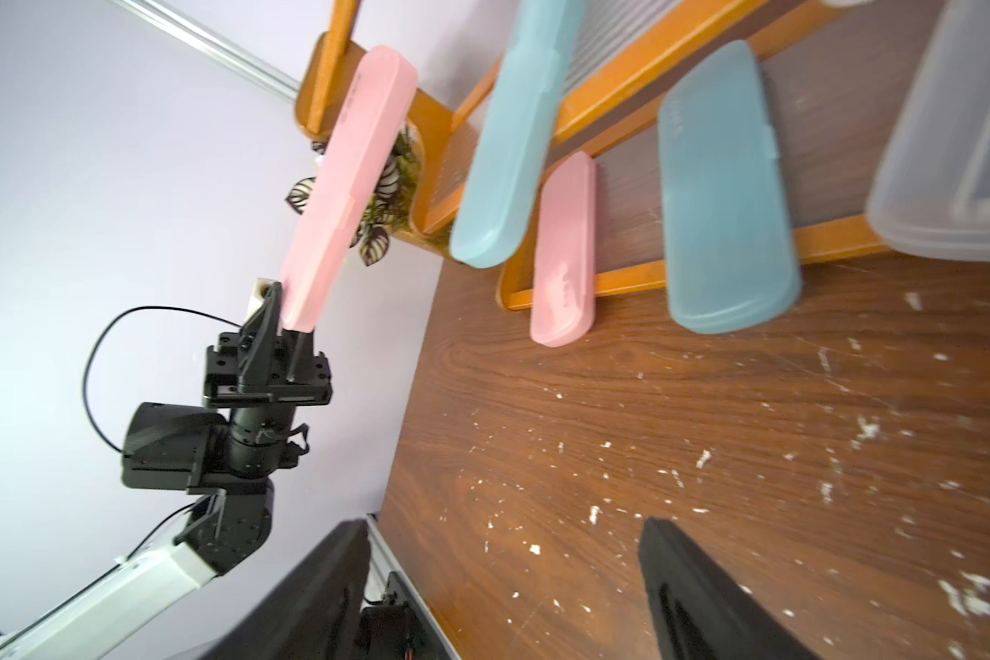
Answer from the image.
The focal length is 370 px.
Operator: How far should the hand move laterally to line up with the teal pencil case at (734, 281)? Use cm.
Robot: right by 15.2 centimeters
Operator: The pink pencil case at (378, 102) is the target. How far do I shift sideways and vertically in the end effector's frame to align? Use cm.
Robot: left by 7.9 centimeters / up by 10.7 centimeters
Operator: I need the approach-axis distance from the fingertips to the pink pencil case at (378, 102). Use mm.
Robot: approx. 245 millimeters
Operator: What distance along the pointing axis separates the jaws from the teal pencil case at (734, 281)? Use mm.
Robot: approx. 157 millimeters
